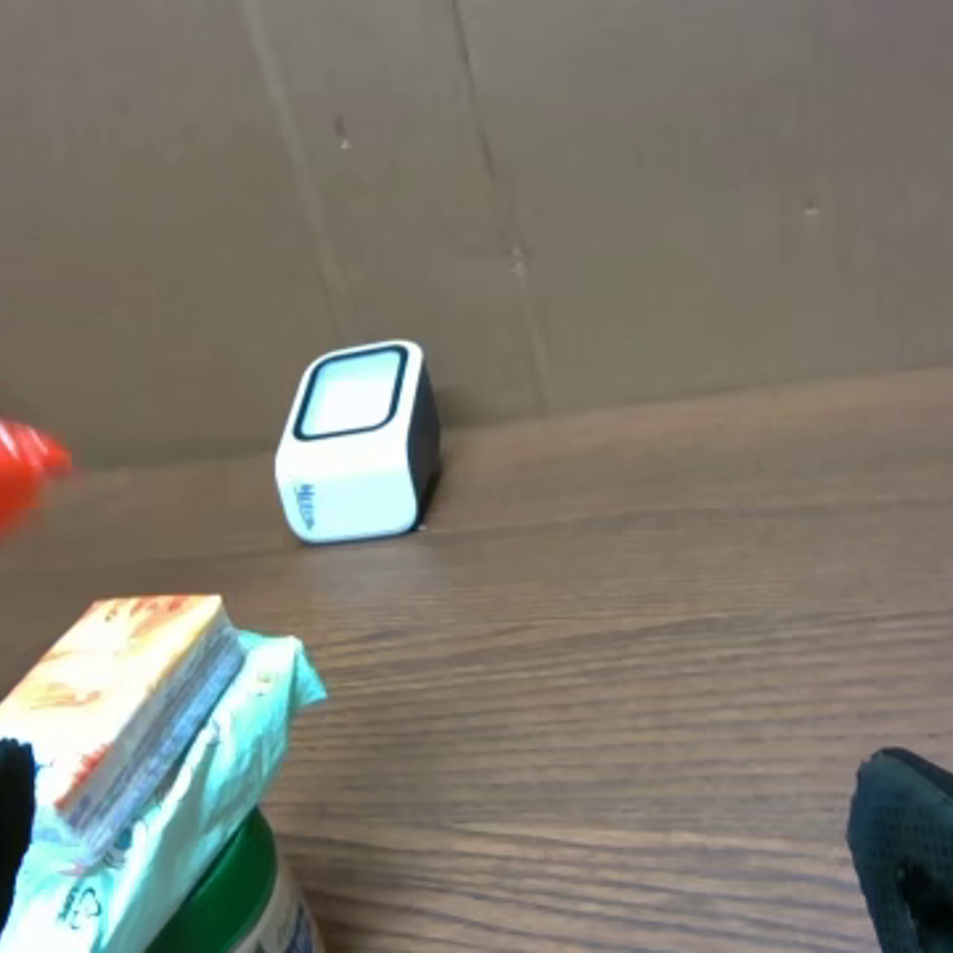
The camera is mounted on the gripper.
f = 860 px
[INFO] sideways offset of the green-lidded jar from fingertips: left 5.5 cm
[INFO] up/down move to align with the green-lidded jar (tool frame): down 13.5 cm
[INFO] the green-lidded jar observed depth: 23.2 cm
